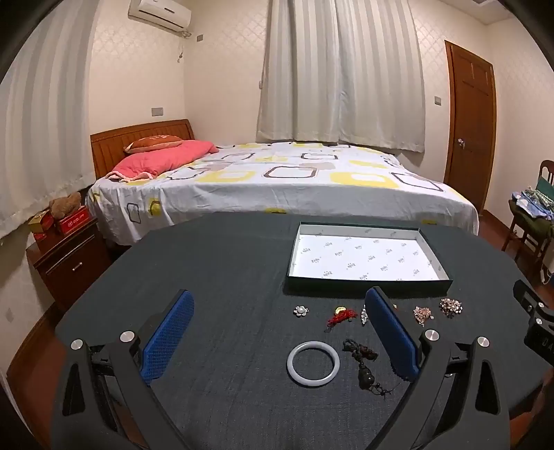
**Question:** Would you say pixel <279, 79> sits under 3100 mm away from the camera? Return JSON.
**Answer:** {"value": true}

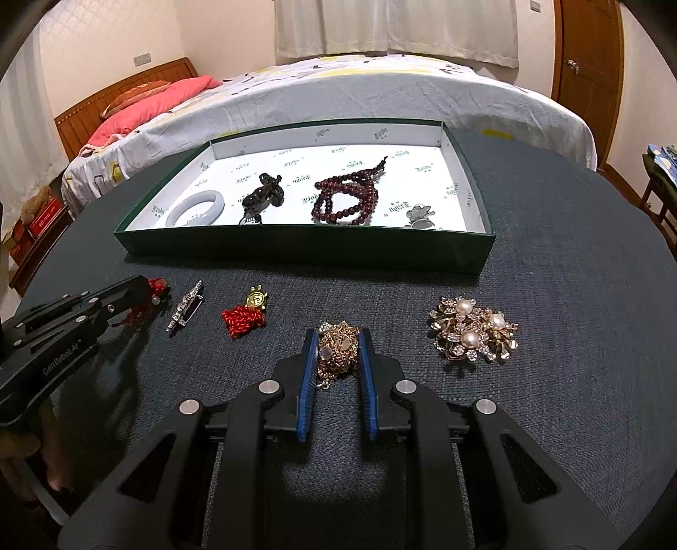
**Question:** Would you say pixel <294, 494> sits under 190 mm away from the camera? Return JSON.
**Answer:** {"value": true}

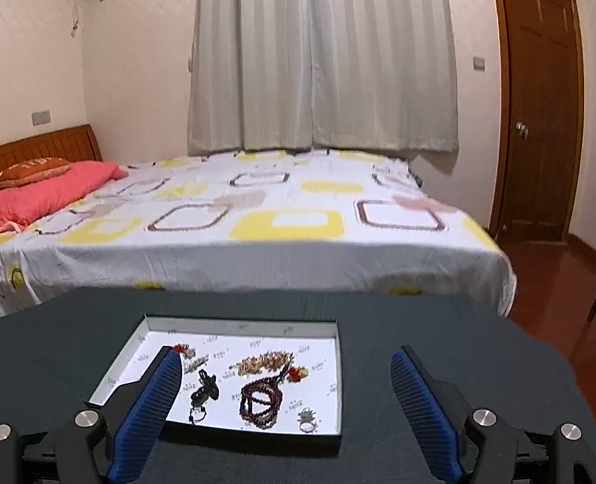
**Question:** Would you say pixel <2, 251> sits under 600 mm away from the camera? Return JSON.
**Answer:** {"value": false}

